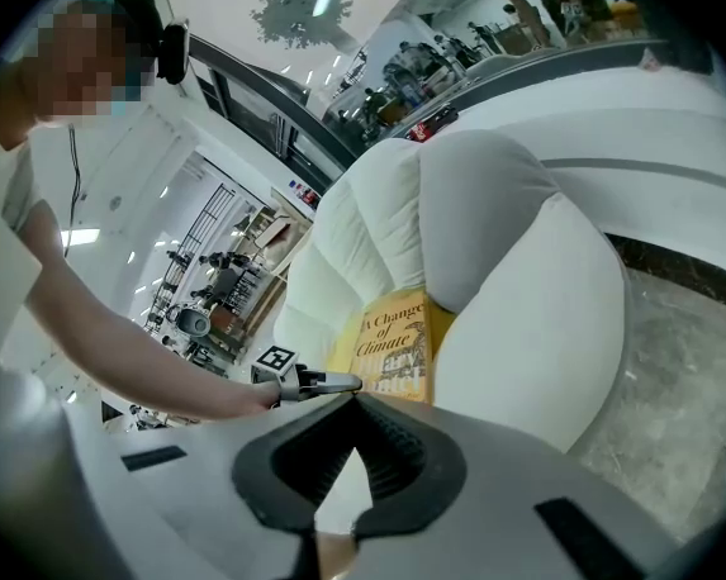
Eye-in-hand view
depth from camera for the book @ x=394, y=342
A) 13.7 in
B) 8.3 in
A
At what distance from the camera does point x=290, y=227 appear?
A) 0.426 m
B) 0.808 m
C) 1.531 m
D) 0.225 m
B
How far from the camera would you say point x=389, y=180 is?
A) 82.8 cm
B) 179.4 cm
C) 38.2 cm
C
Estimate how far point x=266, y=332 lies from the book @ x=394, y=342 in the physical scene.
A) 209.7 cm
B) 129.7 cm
A
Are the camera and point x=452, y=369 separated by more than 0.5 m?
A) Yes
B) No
B
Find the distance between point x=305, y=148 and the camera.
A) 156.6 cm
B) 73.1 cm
A
